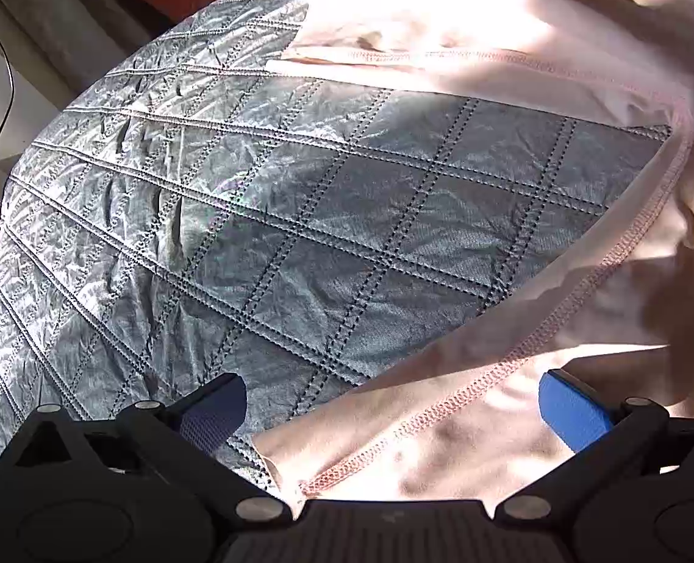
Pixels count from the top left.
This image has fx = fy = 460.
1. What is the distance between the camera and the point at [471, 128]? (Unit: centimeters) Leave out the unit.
20.2
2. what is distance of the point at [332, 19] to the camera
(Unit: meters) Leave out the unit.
0.284
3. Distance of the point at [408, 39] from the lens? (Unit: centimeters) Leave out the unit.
24.5
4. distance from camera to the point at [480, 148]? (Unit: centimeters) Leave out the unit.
19.5
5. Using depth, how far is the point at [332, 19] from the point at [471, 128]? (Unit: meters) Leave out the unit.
0.156
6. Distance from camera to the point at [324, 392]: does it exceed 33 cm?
No
